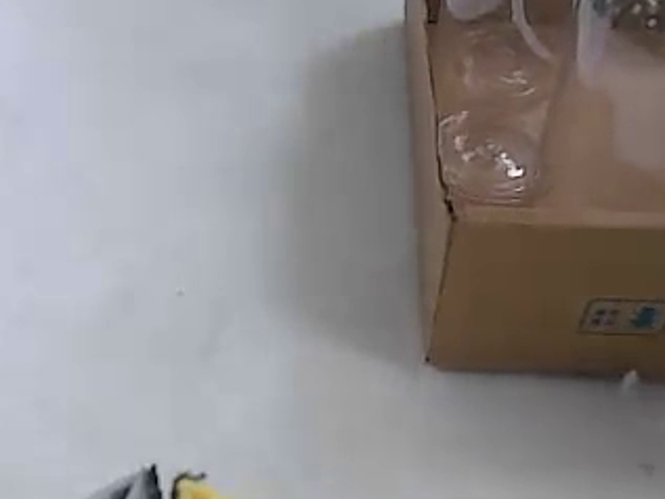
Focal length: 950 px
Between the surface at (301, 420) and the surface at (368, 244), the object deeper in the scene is the surface at (368, 244).
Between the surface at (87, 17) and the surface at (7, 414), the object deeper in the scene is the surface at (87, 17).
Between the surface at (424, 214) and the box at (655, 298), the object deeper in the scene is the surface at (424, 214).
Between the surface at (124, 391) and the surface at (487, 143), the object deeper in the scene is the surface at (487, 143).
